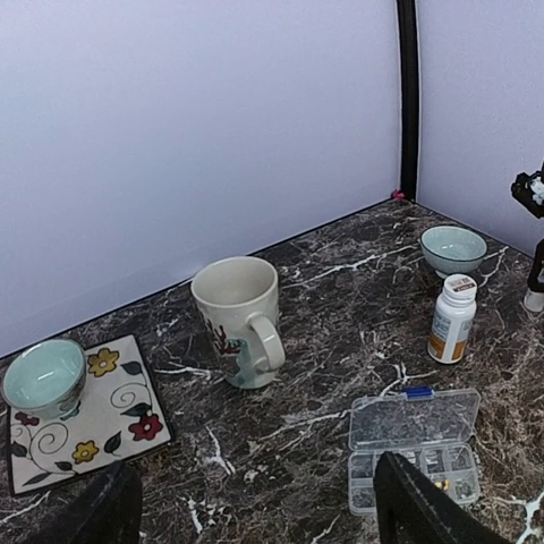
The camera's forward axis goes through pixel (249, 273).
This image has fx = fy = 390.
Compute the offset of the lid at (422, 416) from the fingertips (where they meet when closed) in the camera frame, x right, y down, z forward, in millimeters. -> 167, 87, 249
Starting at the gripper's fingertips, how far do you go along each camera axis (x right, y down, z forward) to get to the small white-capped bottle? Answer in millimeters as x, y, z. -> 228, -8, 302
